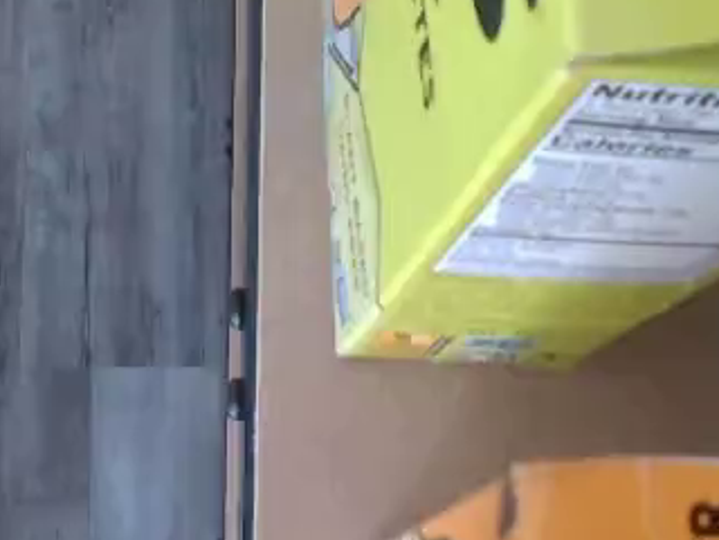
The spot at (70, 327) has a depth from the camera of 99.4 cm.
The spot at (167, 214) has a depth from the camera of 102.5 cm.
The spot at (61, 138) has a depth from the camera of 103.4 cm.
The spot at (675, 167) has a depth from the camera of 15.9 cm.
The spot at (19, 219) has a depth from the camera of 101.3 cm.
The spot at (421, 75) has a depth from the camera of 19.2 cm.
